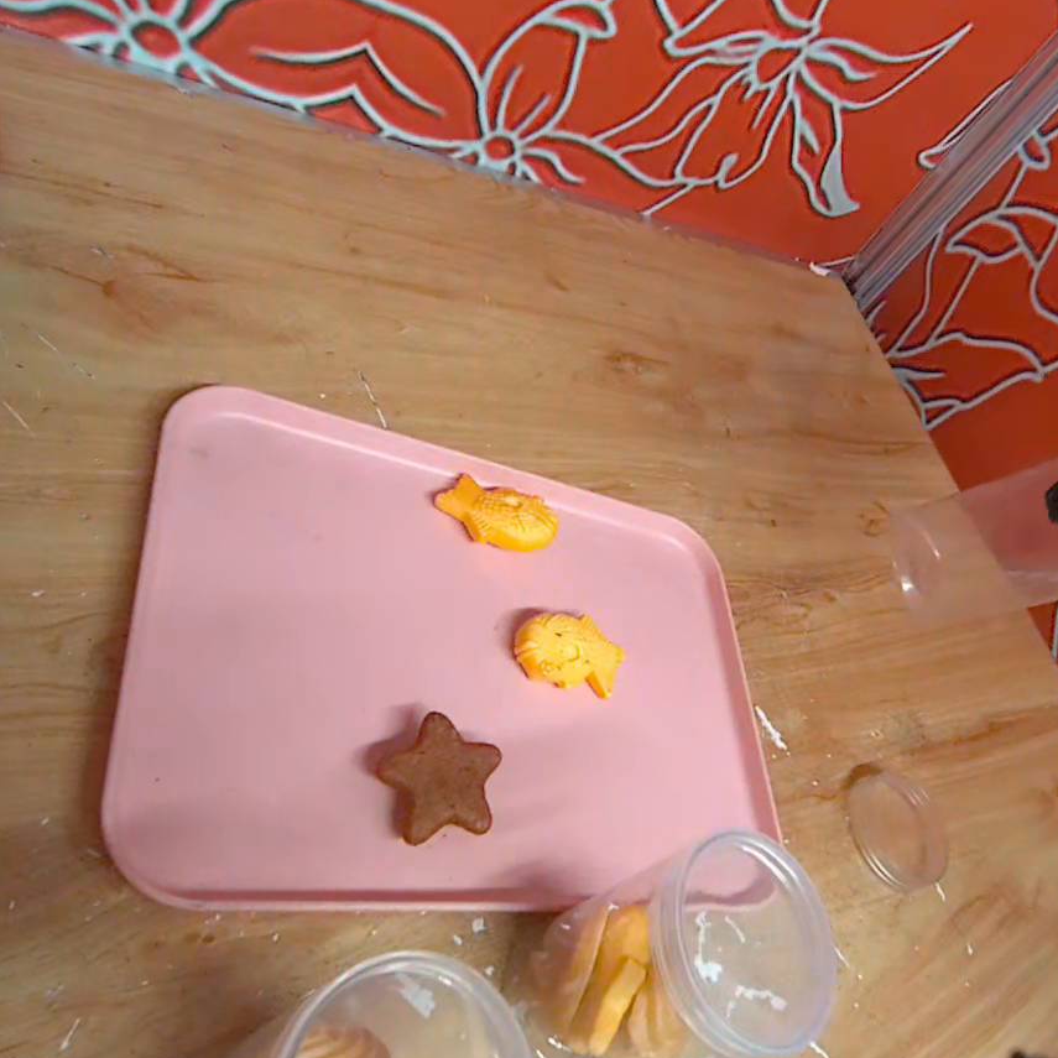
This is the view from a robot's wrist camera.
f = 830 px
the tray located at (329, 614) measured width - 8.8 in
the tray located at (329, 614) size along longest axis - 12.3 in
